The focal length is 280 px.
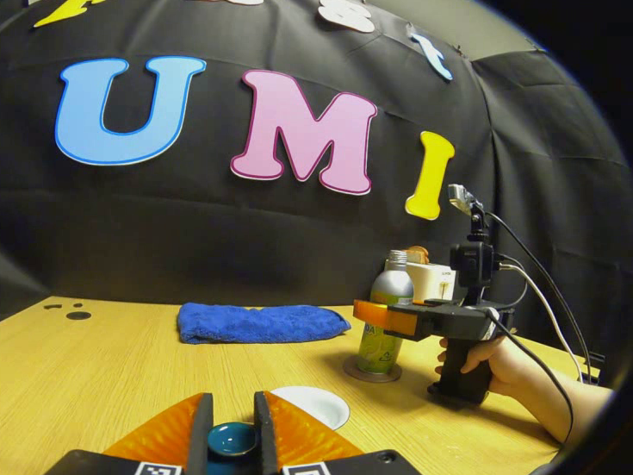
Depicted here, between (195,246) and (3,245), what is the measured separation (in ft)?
1.618

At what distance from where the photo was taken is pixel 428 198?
0.840m

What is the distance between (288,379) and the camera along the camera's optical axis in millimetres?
328

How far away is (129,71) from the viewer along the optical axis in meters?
0.401

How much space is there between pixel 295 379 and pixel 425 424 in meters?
0.194

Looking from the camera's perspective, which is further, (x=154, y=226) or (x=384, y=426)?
(x=154, y=226)

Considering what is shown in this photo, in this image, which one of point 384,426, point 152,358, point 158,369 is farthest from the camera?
point 152,358

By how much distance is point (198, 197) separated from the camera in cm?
54.6

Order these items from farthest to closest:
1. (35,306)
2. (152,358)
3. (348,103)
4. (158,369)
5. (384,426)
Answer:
1. (348,103)
2. (35,306)
3. (152,358)
4. (158,369)
5. (384,426)

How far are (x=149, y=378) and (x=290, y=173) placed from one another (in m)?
0.551

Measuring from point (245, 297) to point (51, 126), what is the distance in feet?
2.171

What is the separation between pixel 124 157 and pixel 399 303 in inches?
22.78

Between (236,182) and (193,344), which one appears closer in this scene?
(193,344)

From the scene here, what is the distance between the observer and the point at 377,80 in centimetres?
71.7

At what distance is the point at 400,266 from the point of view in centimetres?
38.5

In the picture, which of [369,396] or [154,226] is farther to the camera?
[154,226]

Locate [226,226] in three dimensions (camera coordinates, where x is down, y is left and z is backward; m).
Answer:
(-0.030, 0.197, -0.588)

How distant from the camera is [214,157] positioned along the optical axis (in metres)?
0.544

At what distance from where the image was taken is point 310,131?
2.084ft

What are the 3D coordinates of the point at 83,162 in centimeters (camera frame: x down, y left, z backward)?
(-20.0, 44.9, -39.6)

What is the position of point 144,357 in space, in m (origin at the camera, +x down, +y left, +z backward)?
(0.197, 0.240, -0.303)

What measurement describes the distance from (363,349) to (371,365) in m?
0.032

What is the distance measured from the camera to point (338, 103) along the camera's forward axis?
0.662m
